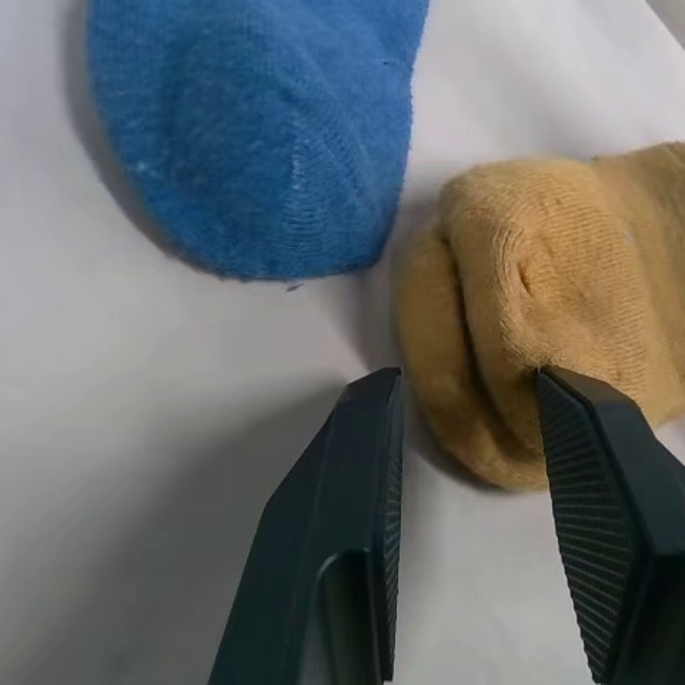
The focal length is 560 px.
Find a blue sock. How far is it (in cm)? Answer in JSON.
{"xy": [263, 129], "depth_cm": 10.0}
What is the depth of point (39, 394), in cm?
8.1
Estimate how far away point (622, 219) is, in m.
0.159
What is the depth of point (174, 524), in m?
0.083
